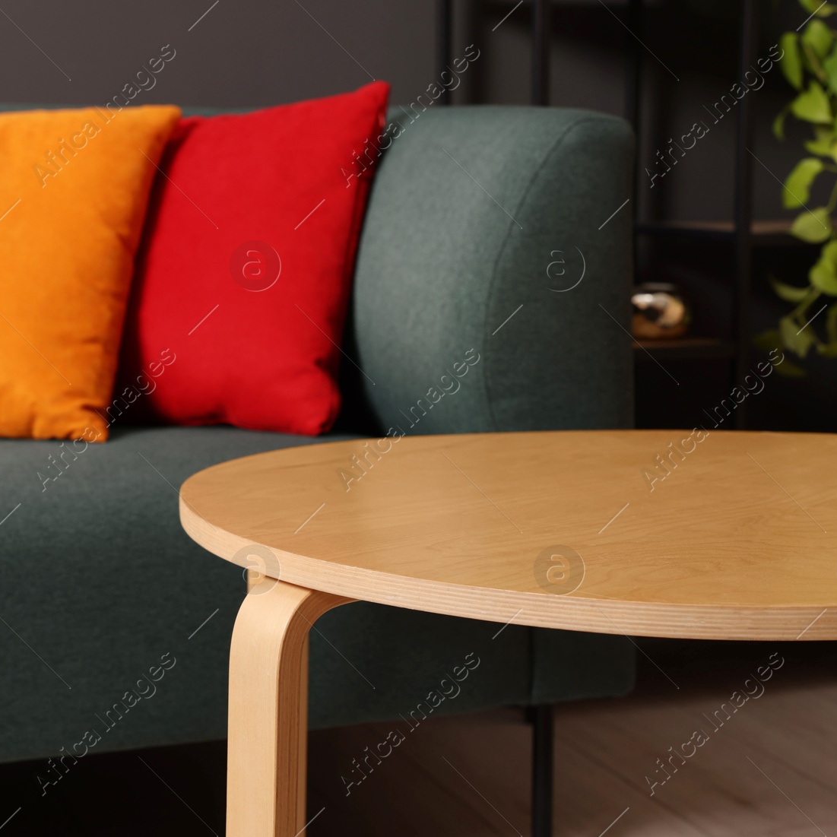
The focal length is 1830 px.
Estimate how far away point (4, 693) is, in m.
1.88
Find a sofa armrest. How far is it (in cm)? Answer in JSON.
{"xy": [496, 271], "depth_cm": 204.4}
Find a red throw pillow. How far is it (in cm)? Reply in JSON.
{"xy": [252, 267], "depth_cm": 217.3}
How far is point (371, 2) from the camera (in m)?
2.92
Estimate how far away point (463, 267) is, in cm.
205.9
